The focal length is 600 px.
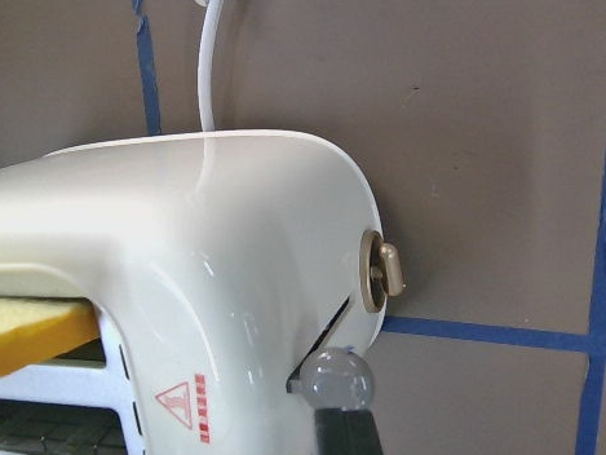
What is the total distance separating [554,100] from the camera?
0.902 ft

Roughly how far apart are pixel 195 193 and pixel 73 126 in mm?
203

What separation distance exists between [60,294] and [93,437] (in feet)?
0.234

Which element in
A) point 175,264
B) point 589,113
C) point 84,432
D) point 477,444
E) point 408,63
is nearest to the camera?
point 175,264

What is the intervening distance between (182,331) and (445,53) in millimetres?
186

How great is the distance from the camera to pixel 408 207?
31.3 centimetres

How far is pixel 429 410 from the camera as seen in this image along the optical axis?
13.51 inches

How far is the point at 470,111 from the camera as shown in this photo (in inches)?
11.37

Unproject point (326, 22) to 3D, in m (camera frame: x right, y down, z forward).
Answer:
(0.012, -0.103, 0.299)

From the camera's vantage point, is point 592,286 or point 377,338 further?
point 377,338

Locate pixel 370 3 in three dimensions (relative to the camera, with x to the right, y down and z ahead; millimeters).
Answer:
(33, -109, 289)

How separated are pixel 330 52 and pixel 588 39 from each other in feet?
0.392

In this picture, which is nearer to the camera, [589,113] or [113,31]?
[589,113]

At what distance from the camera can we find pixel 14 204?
209 millimetres

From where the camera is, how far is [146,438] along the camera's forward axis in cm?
19.9

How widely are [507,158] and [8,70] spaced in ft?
0.994

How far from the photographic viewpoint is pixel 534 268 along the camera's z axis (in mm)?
300

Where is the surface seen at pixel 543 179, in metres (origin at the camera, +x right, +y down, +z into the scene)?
(0.115, -0.023, 0.287)

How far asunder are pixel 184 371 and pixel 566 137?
20.4 cm

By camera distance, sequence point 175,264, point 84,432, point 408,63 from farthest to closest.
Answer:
1. point 408,63
2. point 84,432
3. point 175,264

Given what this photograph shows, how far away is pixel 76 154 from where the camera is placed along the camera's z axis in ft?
1.058

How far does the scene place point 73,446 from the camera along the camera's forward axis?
0.769 feet

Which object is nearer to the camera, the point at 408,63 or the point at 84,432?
the point at 84,432
